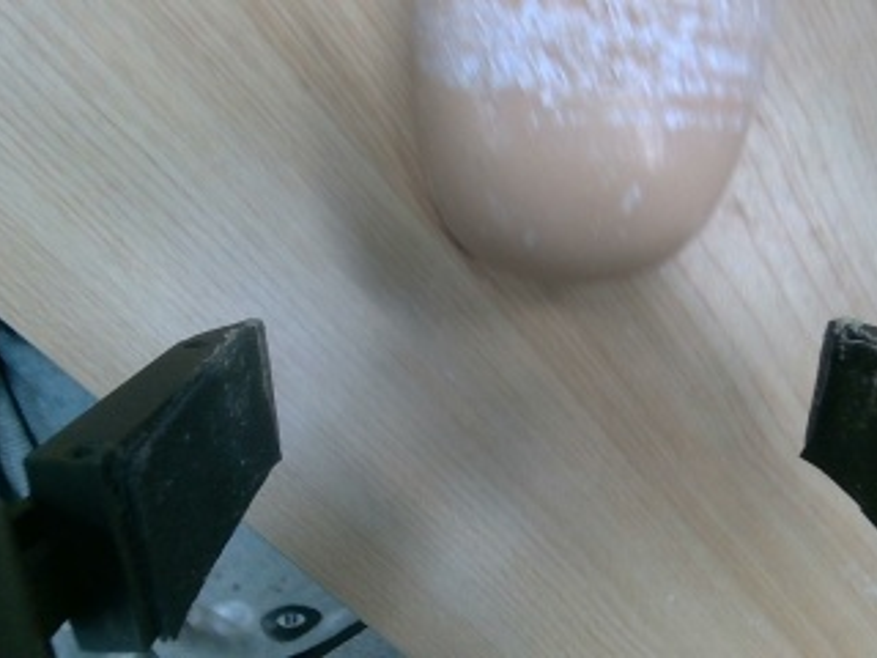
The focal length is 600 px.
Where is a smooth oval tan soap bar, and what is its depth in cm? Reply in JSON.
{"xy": [585, 94], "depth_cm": 8.8}
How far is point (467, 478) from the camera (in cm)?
14.1
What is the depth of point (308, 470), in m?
0.139
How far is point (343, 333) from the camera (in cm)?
12.8
